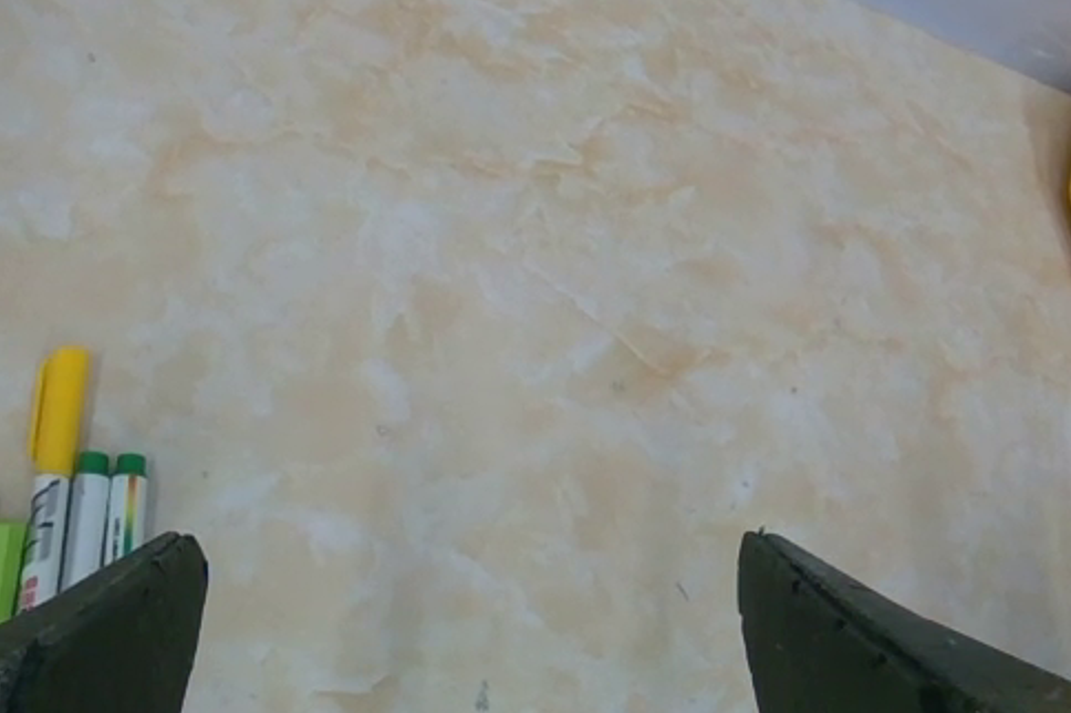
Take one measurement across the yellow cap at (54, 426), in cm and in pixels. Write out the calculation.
Real size ≈ 4.0 cm
Endpoints: (47, 473), (66, 349)
Size in the image = √((66 − 47)² + (473 − 349)²) = 125 px
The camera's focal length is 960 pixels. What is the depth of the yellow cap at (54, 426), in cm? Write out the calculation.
Distance from the camera = focal length × real size ÷ size in the image = 960 × 4.0 ÷ 125 = 30.7 cm
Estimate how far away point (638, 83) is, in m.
0.438
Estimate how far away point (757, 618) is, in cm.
13.7
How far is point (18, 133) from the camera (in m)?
0.325
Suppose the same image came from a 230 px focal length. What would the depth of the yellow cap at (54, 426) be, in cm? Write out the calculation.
Distance from the camera = focal length × real size ÷ size in the image = 230 × 4.0 ÷ 125 = 7.4 cm
